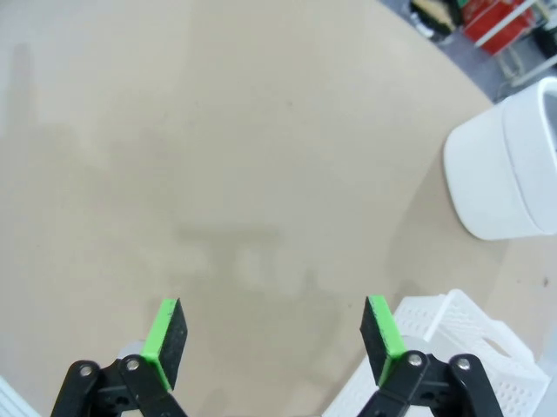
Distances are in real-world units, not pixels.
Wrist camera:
How far off is point (383, 294) from point (446, 288)? Tell me briefly. -> 3.0 inches or so.
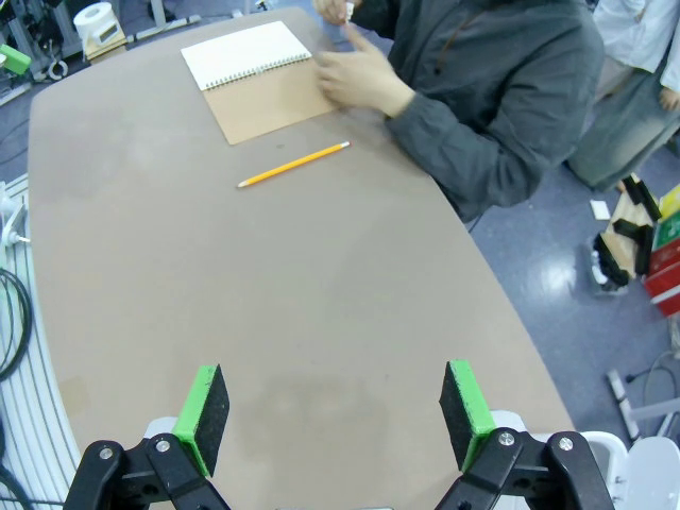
How far off is point (317, 286) from point (434, 119)? Tell me briefly. -> 11.1 inches or so.
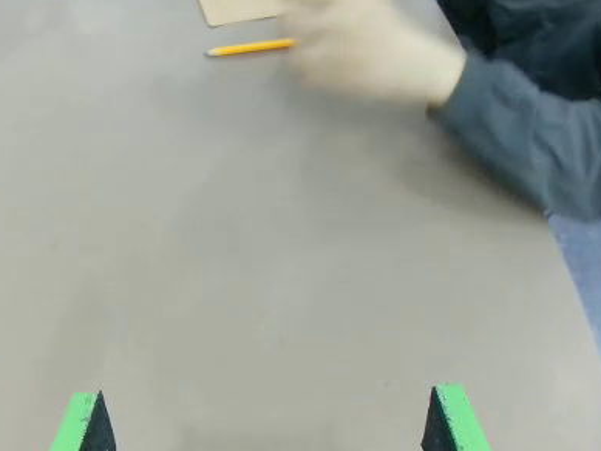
How far off is point (516, 135) from point (166, 266)? Tell me briefly. -> 12.0 inches or so.
